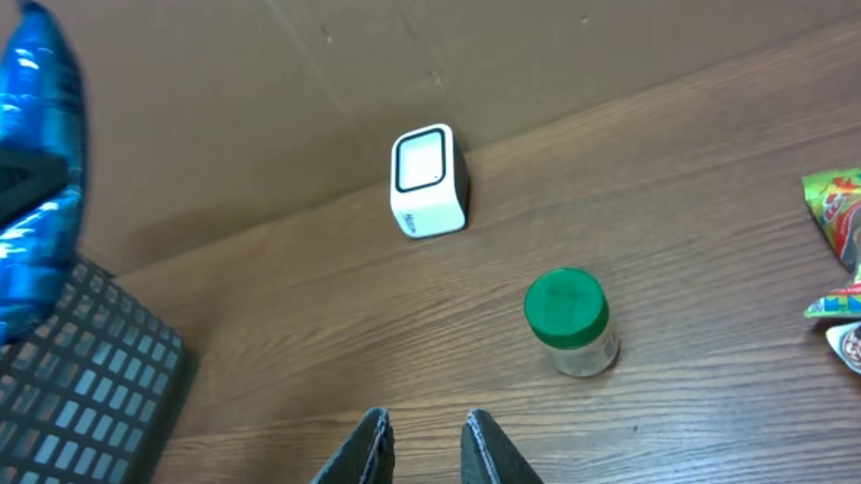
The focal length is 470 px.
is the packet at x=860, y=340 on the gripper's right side yes
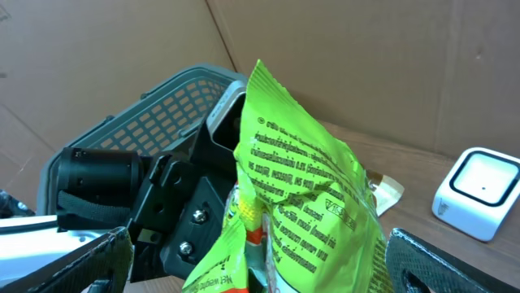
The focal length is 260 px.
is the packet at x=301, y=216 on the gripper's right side yes
